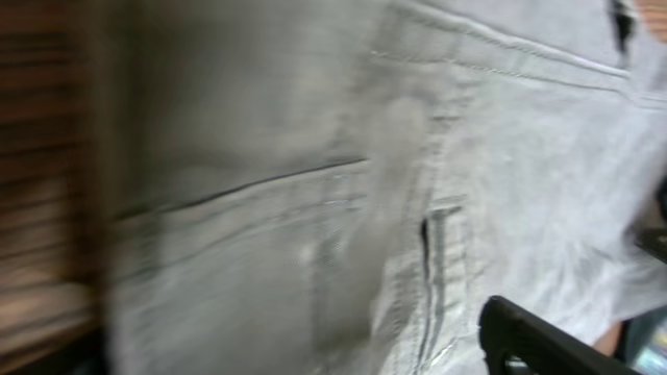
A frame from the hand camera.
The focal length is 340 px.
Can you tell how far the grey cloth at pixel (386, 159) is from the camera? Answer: Approx. 12.8 centimetres
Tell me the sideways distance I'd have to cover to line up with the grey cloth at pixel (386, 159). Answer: Right 2.0 centimetres
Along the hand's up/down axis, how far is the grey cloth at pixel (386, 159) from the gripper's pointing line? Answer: Up 2.5 centimetres
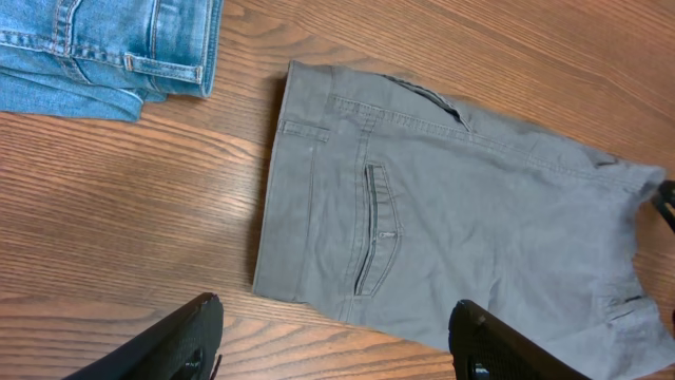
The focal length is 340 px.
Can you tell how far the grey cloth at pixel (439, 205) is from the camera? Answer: Approx. 37.4 centimetres
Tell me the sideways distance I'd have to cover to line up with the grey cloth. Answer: Right 11.0 centimetres
